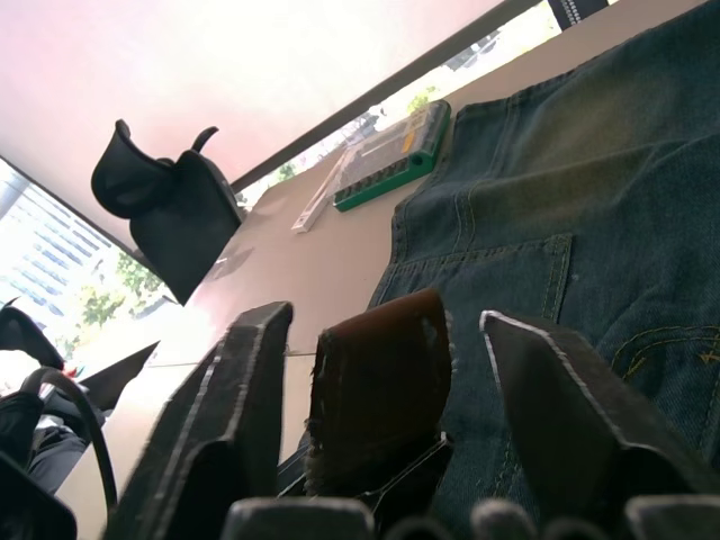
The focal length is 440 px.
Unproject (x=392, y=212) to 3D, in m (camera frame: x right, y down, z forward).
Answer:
(0.031, -0.059, 0.452)

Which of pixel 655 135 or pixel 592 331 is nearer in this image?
pixel 592 331

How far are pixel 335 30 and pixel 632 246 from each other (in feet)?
2.247

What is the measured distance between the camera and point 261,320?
0.290ft

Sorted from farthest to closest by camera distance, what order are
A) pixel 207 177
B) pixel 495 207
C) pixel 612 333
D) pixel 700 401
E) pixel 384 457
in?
pixel 207 177 > pixel 495 207 > pixel 612 333 > pixel 700 401 > pixel 384 457

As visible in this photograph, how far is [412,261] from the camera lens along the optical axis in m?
0.361

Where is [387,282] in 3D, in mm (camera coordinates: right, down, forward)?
(21, 11, 365)

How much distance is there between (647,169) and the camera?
0.249 meters

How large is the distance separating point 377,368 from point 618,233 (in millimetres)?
204

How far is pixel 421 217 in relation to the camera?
0.381 m

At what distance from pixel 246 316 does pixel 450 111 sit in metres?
0.468

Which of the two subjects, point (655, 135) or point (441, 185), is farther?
point (441, 185)

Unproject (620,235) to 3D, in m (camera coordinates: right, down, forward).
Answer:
(0.142, -0.019, 0.239)

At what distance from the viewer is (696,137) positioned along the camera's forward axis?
0.236m

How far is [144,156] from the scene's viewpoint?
879 millimetres

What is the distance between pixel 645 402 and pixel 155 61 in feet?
3.579

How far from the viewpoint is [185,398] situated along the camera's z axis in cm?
6.4

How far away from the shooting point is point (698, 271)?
0.196 metres

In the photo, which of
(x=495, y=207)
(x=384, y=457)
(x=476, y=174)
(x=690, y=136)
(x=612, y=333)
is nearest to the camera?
(x=384, y=457)

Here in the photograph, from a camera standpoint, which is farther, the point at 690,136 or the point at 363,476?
the point at 690,136

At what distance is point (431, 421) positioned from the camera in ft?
0.327

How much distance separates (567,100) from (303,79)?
0.607 meters

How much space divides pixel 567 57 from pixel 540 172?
0.176 m
